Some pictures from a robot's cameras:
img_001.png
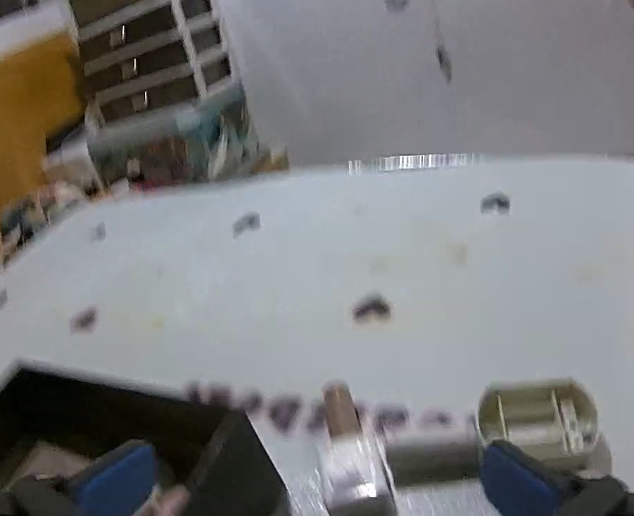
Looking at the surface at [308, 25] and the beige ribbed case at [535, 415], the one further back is the surface at [308, 25].
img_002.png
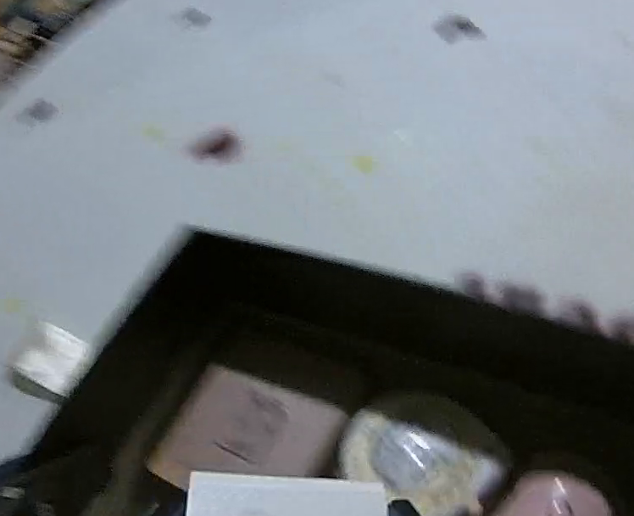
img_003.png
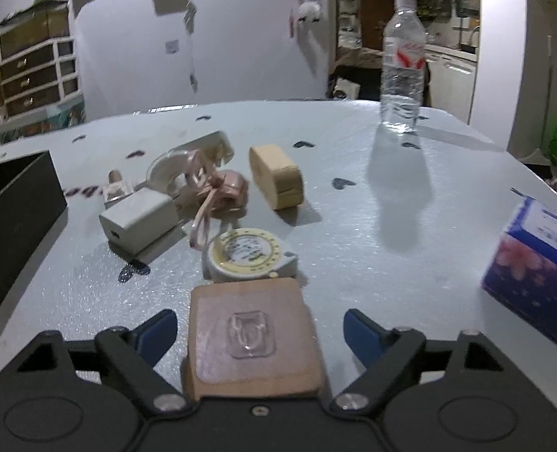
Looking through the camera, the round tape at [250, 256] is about 19.6 centimeters away.
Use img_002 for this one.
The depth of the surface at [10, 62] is 66.7 centimeters.
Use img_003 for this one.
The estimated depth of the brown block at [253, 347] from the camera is 14.3 centimeters.
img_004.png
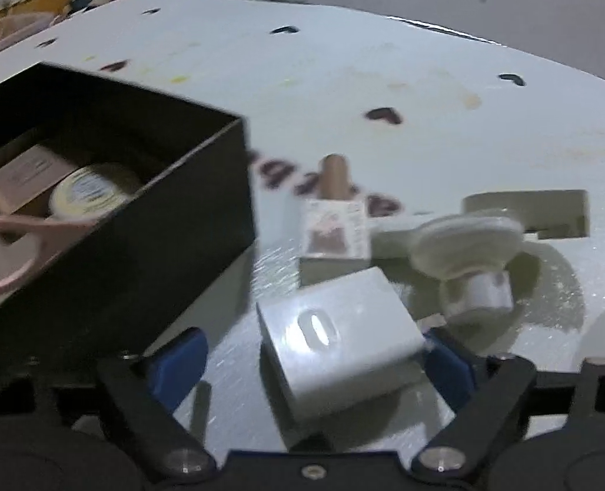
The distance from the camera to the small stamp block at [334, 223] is 19.8 centimeters.
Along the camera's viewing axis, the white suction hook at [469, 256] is 16.3 centimeters out.
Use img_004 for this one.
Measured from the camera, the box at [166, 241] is 16.0 centimeters away.
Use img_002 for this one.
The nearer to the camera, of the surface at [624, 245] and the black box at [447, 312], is the black box at [447, 312].
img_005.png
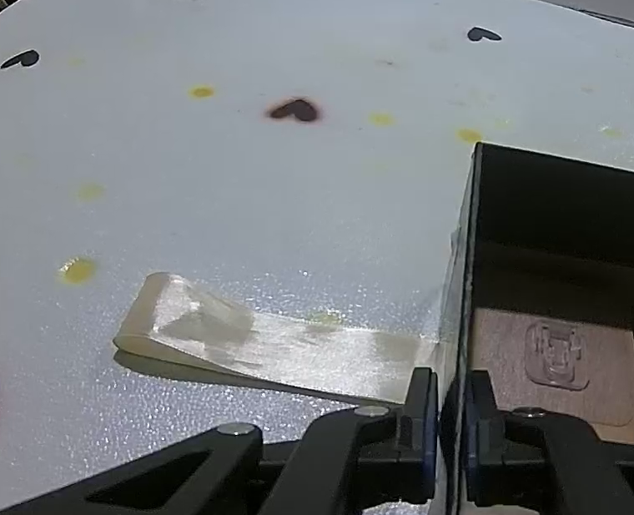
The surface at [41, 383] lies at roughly 21.0 centimeters from the camera.
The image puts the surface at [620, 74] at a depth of 42.5 centimeters.
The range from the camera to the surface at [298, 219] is 28.2 centimeters.
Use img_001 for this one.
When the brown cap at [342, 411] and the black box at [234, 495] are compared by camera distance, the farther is the brown cap.
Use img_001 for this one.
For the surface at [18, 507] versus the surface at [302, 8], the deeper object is the surface at [302, 8].
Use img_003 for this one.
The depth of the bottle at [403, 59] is 39.6 centimeters.
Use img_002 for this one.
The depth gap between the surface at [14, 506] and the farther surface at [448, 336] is 5.0 centimeters.
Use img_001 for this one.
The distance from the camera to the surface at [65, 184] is 133.5 centimeters.
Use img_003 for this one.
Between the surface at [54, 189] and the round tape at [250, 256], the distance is 23.1 centimeters.
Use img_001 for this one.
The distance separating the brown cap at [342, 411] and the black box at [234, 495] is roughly 8.5 centimeters.
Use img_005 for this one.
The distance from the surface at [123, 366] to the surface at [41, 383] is 3.3 centimeters.
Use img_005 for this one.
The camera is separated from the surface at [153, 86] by 37.0 centimeters.
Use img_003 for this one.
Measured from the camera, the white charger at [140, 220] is 21.7 centimeters away.
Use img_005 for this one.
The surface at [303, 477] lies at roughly 8.1 centimeters from the camera.
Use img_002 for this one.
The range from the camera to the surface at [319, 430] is 22.7 centimeters.
